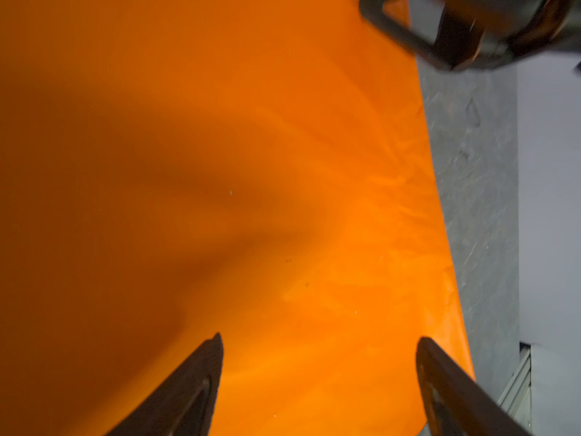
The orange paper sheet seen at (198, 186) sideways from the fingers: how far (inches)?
Seen from the wrist camera, the orange paper sheet seen at (198, 186) is offset from the fingertips by 1.9 in left.
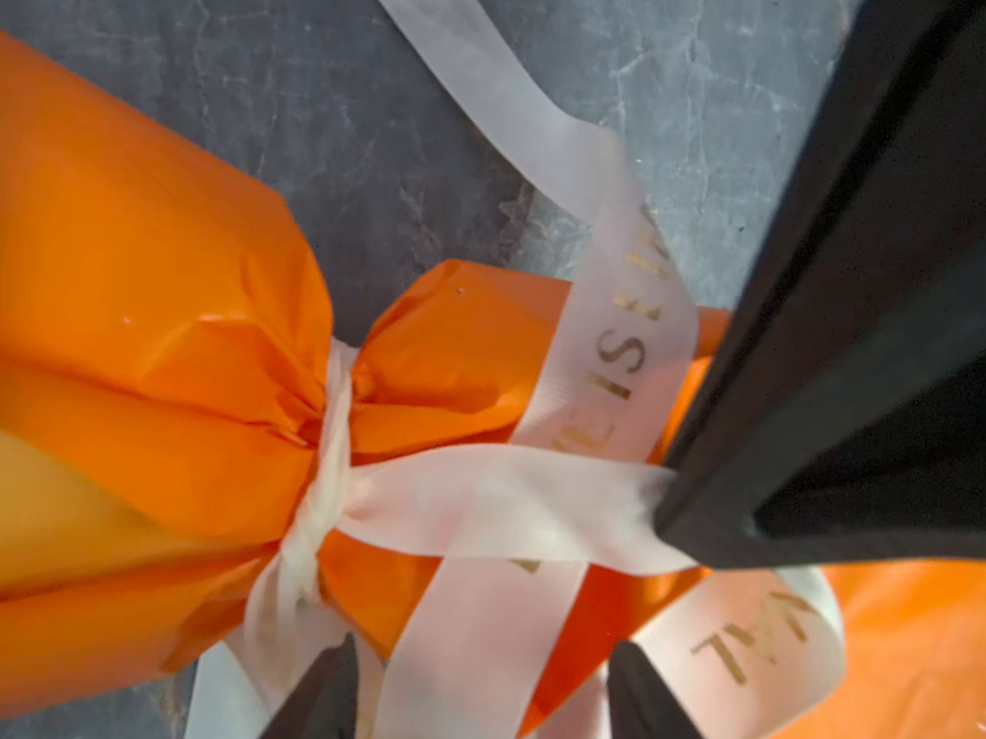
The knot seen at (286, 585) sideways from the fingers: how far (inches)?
Seen from the wrist camera, the knot seen at (286, 585) is offset from the fingertips by 1.4 in left.
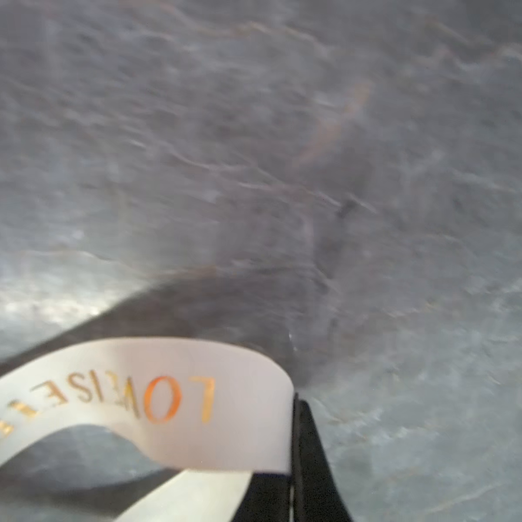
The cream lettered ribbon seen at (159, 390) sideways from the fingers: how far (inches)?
Seen from the wrist camera, the cream lettered ribbon seen at (159, 390) is offset from the fingertips by 1.6 in left.
